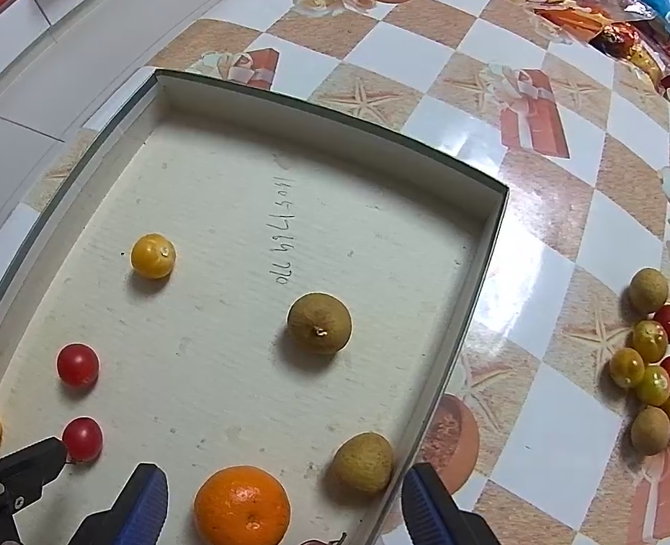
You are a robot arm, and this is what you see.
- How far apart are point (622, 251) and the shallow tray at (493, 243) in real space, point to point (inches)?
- My estimate is 4.8in.
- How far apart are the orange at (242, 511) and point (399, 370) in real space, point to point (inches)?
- My estimate is 3.9in.
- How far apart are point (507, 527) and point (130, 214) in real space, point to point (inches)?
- My estimate is 10.3in.
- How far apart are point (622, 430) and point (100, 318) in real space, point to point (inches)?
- My estimate is 11.5in.
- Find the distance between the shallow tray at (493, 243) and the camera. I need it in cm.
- It's about 19.9cm away.
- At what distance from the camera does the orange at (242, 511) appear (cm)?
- Around 14.7cm.
